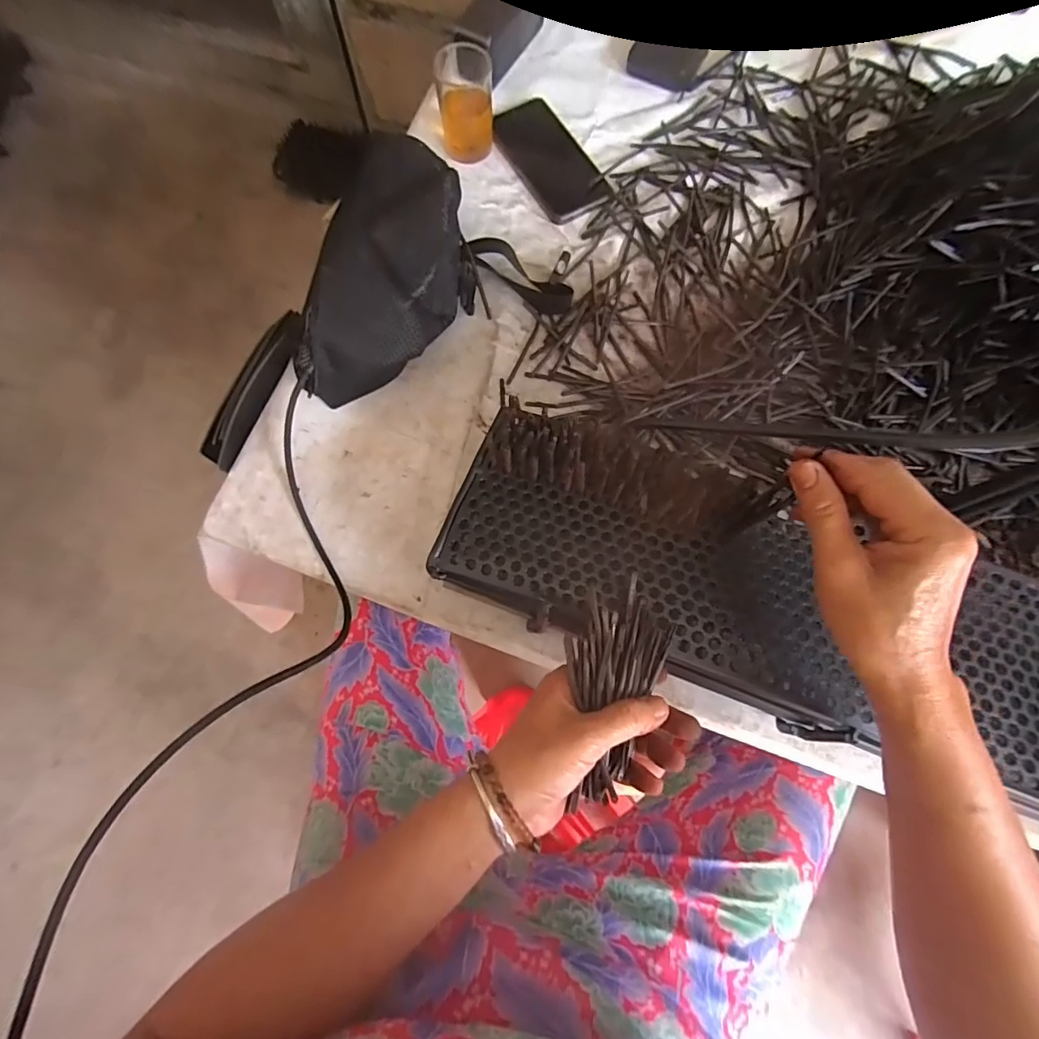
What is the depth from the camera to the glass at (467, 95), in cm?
53.1
